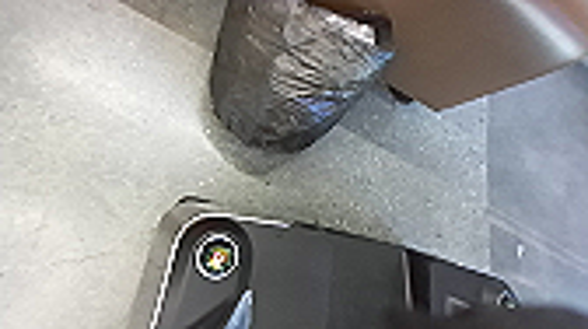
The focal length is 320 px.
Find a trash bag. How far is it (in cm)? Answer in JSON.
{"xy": [302, 57], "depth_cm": 49.7}
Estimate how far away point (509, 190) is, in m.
1.124
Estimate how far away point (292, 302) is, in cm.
43.6
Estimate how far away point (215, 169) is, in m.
0.713
